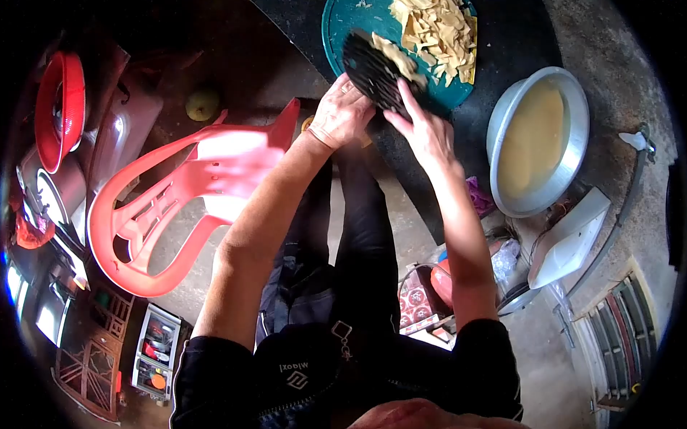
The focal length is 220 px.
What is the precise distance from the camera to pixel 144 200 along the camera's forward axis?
44.8 centimetres

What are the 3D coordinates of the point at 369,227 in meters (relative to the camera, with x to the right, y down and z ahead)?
(0.068, 0.036, 0.591)

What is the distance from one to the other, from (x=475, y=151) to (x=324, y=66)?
0.374m

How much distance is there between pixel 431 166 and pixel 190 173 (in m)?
0.712

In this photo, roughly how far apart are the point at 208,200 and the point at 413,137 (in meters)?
0.737

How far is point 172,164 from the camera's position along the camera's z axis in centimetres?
93.6

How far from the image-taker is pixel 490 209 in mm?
498

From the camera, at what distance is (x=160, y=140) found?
0.910 meters

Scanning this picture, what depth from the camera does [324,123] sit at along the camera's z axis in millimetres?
320

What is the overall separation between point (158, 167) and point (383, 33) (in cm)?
134.4

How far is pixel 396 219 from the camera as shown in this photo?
146.4 centimetres

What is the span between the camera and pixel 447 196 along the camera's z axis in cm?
32.1

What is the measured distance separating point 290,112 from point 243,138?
0.247 meters

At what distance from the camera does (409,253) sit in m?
1.680

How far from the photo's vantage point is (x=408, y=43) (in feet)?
0.877

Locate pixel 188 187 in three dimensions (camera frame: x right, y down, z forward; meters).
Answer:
(-0.537, -0.092, 0.629)

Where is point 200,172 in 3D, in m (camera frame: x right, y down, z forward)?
(-0.489, -0.142, 0.636)
